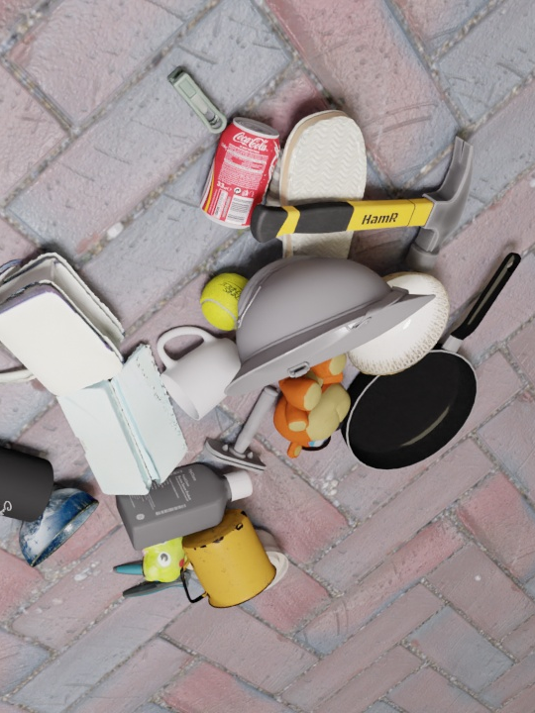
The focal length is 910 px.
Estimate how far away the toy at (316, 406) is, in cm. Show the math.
Opposite edges: (344, 356), (290, 457)
Real size ≈ 14.7 cm
Apparent size = √((344 - 290)² + (457 - 356)²) = 115 px
Distance = focal length · real size / apparent size = 910 · 14.7 / 115 = 116.3 cm
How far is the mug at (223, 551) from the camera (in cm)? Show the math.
Opposite edges: (226, 509), (265, 589)
Real size ≈ 11.7 cm
Apparent size = √((265 - 226)² + (589 - 509)²) = 89 px
Distance = focal length · real size / apparent size = 910 · 11.7 / 89 = 119.6 cm
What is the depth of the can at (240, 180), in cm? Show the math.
Opposite edges: (257, 120), (223, 225)
Real size ≈ 11.7 cm
Apparent size = √((257 - 223)² + (225 - 120)²) = 110 px
Distance = focal length · real size / apparent size = 910 · 11.7 / 110 = 96.8 cm
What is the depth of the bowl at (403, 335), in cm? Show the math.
Opposite edges: (426, 273), (375, 376)
Real size ≈ 14.5 cm
Apparent size = √((426 - 375)² + (376 - 273)²) = 115 px
Distance = focal length · real size / apparent size = 910 · 14.5 / 115 = 114.7 cm
